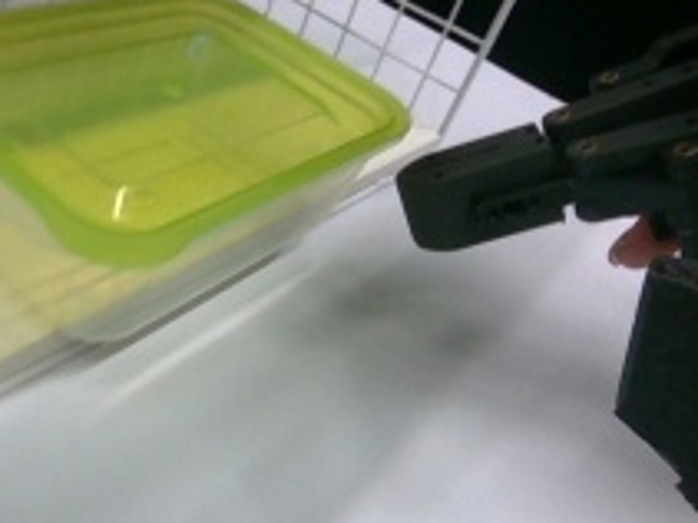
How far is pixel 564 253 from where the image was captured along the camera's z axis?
0.365 m

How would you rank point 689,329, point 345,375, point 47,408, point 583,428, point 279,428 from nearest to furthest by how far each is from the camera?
point 689,329 → point 47,408 → point 279,428 → point 345,375 → point 583,428

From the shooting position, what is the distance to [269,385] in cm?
22.8

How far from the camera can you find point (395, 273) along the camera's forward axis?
30.2 cm

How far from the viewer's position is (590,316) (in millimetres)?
331

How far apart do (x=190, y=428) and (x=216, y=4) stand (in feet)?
0.542

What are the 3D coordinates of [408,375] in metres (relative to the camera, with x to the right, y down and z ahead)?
(0.019, 0.040, 0.257)

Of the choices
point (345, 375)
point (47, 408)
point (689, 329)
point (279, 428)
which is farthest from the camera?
point (345, 375)

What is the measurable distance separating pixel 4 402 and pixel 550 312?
225 mm

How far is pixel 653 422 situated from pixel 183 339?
16.0cm

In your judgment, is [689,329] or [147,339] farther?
[147,339]

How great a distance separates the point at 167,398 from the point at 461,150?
0.110 metres

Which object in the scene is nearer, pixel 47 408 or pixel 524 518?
pixel 47 408

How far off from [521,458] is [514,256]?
0.120m

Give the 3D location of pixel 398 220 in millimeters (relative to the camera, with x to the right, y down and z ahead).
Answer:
(20, -19, 333)

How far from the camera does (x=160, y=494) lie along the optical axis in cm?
18.3

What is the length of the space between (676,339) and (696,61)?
14.6 centimetres

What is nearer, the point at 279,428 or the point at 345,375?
the point at 279,428

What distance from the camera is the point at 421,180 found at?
0.659 feet

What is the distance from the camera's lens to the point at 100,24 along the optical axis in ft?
0.803

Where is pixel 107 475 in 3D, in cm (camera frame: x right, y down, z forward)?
(-6.3, 5.6, 18.1)

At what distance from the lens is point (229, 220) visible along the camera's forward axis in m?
0.183

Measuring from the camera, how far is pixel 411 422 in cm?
24.1
